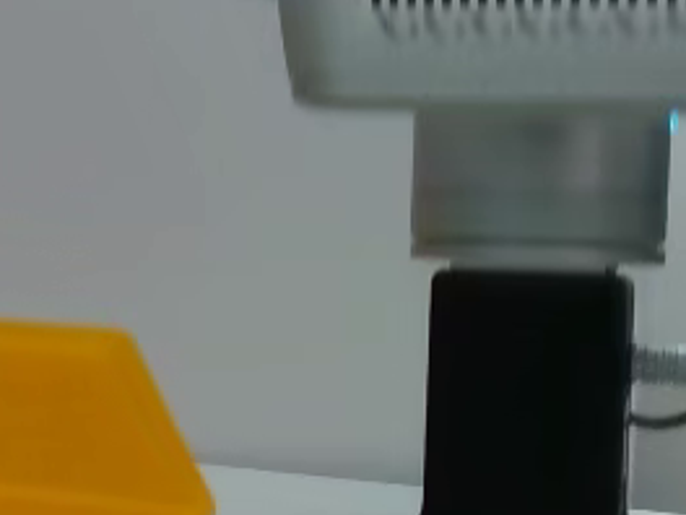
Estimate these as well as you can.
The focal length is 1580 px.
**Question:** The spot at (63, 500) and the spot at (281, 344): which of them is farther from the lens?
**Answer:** The spot at (281, 344)

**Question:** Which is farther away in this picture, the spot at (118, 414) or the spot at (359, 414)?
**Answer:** The spot at (359, 414)

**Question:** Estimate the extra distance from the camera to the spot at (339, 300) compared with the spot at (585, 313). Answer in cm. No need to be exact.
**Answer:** 50 centimeters

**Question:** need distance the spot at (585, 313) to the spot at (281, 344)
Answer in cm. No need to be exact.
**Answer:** 52 centimeters

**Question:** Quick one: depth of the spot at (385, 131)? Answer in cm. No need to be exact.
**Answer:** 80 centimeters

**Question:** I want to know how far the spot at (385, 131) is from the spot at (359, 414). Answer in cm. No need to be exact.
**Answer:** 15 centimeters

